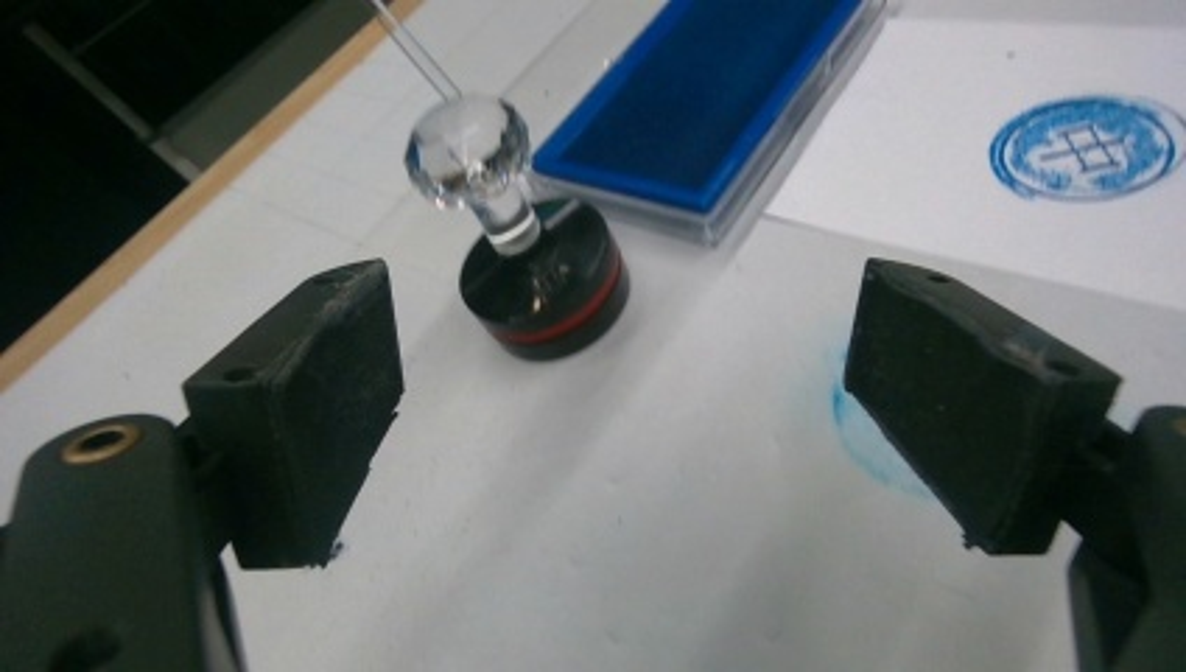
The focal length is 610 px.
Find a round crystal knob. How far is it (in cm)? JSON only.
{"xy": [468, 155], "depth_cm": 15.7}
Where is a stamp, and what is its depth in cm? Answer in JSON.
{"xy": [1092, 147], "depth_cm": 17.5}
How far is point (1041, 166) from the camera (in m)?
0.18
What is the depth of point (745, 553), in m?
0.15
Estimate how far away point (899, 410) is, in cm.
9.4
